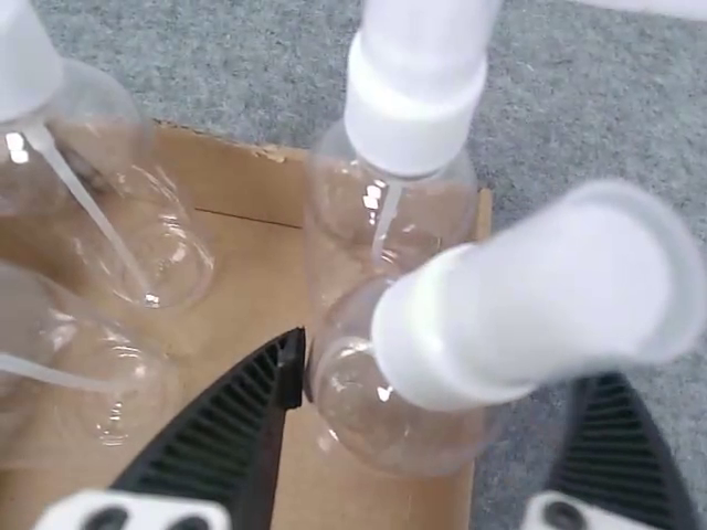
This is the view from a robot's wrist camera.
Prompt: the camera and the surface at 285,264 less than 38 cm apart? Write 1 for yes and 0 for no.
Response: 1

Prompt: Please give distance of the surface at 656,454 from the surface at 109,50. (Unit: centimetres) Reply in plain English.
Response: I get 36.2 cm.

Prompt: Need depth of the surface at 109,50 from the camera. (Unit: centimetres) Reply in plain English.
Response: About 32.2 cm.

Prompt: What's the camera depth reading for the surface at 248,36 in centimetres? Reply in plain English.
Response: The camera is 33.3 cm from the surface at 248,36.

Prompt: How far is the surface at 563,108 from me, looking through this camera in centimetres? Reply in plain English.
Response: It's about 32.0 cm away.

